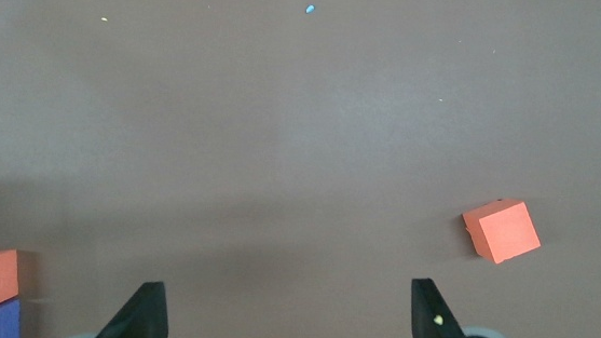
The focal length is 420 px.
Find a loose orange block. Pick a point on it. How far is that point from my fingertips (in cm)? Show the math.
Where the fingertips would meet: at (290, 285), depth ≈ 16.4 cm
Loose orange block: at (502, 230), depth ≈ 51.2 cm
Forward = object depth − fingertip depth = 51.2 − 16.4 = 34.8 cm
Right of the fingertips ≈ 23.8 cm
Down from the fingertips ≈ 6.0 cm
Total distance = √(forward² + right² + down²) = √(34.8² + 23.8² + 6.0²) = 42.6 cm
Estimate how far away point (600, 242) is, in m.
0.57
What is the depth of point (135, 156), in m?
0.57
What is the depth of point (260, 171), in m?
0.57
